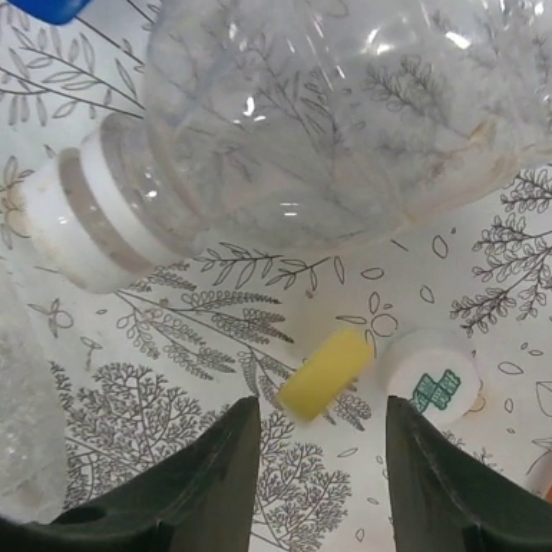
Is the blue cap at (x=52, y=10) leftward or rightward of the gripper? left
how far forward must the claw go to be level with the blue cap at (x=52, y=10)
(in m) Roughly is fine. 0.03 m
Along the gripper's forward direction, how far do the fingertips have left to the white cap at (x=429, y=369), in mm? 25 mm
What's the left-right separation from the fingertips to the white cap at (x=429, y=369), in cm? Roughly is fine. right: 3 cm
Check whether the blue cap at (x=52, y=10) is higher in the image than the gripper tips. yes
